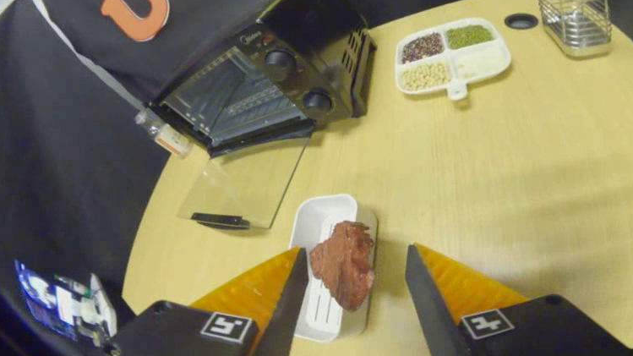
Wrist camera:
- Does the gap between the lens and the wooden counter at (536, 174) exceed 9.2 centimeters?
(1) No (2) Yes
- (2)
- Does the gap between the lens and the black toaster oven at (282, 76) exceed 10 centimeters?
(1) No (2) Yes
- (2)
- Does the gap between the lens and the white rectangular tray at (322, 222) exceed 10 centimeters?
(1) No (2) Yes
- (2)
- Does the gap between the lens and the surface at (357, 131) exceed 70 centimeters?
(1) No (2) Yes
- (1)
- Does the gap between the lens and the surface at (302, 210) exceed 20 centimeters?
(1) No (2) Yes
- (2)
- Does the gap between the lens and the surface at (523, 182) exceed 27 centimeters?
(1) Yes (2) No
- (2)
